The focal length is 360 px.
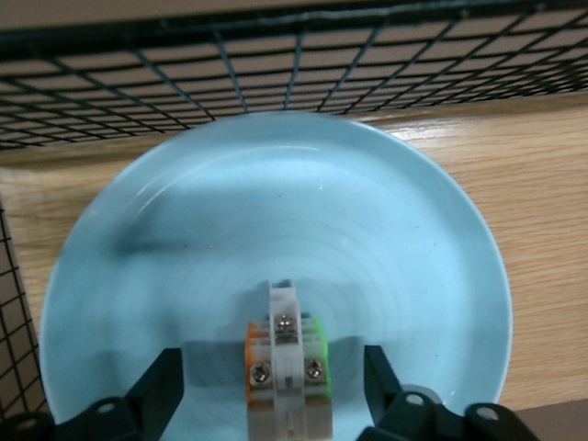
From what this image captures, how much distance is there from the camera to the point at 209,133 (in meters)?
0.12

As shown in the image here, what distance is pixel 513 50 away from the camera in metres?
0.08

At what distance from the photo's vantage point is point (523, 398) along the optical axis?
0.590 feet

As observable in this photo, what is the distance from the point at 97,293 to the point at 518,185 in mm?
187

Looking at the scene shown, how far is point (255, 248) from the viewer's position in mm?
151

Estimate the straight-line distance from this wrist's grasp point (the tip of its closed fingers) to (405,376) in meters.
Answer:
0.06

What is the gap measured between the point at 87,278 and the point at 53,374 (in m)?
0.04

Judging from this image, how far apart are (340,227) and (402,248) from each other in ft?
0.10

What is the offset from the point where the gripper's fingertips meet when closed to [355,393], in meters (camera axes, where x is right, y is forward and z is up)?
(0.037, 0.001, -0.017)

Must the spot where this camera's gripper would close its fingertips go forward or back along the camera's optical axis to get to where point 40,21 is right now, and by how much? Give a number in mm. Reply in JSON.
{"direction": "forward", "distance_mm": 62}

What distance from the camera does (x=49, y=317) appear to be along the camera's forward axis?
0.13m

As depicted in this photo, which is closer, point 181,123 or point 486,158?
point 181,123

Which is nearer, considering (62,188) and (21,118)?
(21,118)

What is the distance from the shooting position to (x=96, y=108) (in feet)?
0.30

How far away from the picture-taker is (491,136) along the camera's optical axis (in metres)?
0.16

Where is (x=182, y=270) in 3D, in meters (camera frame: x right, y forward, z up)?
(-0.048, 0.149, -0.019)

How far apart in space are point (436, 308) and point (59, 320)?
0.15 m

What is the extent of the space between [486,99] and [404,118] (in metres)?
0.04

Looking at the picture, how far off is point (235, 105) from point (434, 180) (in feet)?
0.27

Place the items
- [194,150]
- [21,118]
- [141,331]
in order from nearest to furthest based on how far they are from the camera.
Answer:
[21,118] → [194,150] → [141,331]

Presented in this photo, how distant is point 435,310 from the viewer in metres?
0.16

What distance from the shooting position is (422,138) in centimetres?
15.4

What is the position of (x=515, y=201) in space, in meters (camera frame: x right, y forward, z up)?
(0.101, 0.163, 0.011)

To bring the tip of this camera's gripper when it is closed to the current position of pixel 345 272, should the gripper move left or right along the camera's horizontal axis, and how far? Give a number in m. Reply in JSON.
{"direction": "right", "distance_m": 0.032}

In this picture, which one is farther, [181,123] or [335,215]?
[335,215]

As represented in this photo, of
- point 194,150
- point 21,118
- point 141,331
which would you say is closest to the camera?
point 21,118

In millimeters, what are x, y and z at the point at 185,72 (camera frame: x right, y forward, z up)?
(-22, 71, 31)
